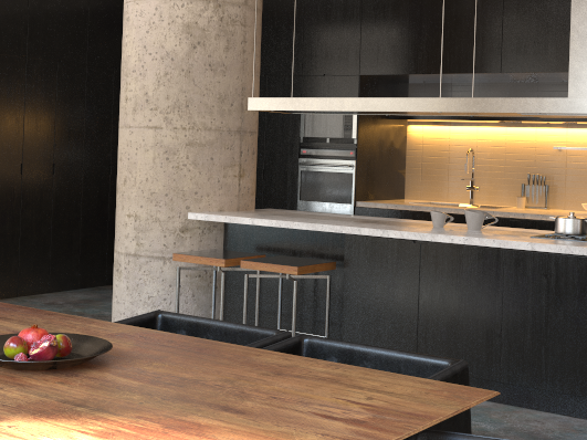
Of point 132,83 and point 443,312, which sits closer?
point 443,312

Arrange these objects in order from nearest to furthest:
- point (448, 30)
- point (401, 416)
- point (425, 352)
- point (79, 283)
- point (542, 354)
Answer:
point (401, 416) < point (542, 354) < point (425, 352) < point (448, 30) < point (79, 283)

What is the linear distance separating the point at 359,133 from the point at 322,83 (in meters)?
0.64

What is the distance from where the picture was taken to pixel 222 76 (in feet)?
23.6

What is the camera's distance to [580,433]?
5.21 m

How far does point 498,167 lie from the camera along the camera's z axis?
31.8 feet

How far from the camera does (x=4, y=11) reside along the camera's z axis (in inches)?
338

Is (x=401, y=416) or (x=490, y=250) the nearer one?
(x=401, y=416)

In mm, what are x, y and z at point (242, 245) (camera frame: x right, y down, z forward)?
(-372, 186, 7215)

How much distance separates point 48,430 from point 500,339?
12.6ft

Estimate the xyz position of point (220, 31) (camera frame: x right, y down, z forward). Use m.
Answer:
(-0.54, -1.39, 7.16)

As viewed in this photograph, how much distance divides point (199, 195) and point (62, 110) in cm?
266

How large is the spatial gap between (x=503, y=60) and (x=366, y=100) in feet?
8.49

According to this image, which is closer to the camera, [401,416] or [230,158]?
[401,416]

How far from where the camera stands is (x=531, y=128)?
31.1 ft

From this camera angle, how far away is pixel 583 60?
567cm

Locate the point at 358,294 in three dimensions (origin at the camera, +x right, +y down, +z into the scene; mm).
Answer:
(415, 469, 6274)

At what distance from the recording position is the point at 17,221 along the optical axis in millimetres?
8907

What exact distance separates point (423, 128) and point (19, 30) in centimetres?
414

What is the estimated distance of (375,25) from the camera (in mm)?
9261

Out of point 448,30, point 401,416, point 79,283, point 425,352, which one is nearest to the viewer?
point 401,416

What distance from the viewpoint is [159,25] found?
712cm

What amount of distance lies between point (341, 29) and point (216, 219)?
3.32 metres
